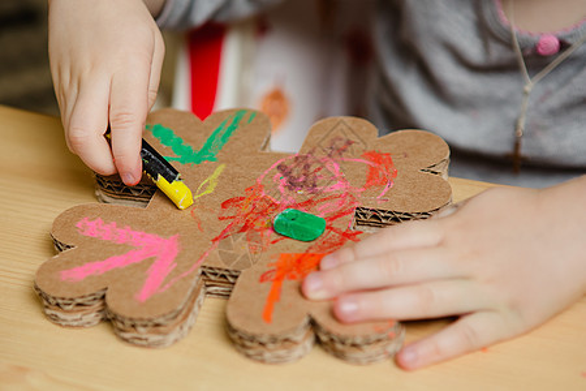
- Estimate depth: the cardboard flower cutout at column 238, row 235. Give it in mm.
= 370
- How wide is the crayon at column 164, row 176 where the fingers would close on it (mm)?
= 11
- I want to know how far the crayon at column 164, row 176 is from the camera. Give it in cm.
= 38.8
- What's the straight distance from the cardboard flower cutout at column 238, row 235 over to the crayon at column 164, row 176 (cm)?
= 4.7
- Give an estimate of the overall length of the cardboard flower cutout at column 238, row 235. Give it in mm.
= 184
